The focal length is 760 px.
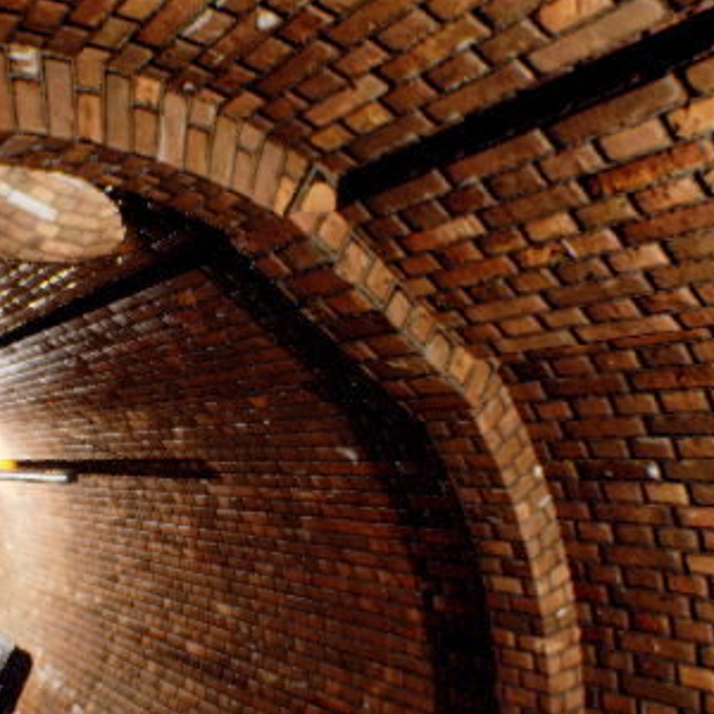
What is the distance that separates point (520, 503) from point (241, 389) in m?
1.58

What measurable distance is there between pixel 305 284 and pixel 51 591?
6.55 m

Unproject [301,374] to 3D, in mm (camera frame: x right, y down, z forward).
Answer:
(-289, 98, 3664)

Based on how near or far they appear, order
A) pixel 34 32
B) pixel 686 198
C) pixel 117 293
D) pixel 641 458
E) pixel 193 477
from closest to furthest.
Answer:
1. pixel 34 32
2. pixel 686 198
3. pixel 641 458
4. pixel 117 293
5. pixel 193 477

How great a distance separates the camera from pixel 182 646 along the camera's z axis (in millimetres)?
5689

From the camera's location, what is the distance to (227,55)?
2122 millimetres

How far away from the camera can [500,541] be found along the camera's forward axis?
330cm

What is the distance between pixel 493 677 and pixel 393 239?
2264mm

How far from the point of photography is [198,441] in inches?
198

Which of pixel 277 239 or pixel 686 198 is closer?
pixel 686 198

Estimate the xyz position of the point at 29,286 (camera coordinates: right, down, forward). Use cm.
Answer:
(-189, -41, 419)

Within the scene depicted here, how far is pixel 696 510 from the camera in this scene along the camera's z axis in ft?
9.70

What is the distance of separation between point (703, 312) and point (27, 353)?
413 cm

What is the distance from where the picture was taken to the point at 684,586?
3068 millimetres

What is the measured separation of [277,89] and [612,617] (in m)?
2.44

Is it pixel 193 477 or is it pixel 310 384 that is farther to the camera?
pixel 193 477

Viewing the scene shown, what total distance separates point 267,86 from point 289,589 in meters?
3.41

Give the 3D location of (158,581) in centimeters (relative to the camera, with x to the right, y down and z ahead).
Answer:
(-168, 191, 607)

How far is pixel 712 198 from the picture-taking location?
6.88ft

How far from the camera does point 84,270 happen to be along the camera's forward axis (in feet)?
12.5

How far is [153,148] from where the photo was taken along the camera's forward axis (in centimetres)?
221

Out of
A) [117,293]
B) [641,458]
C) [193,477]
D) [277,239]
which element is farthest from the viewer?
[193,477]

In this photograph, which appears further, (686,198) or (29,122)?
(686,198)
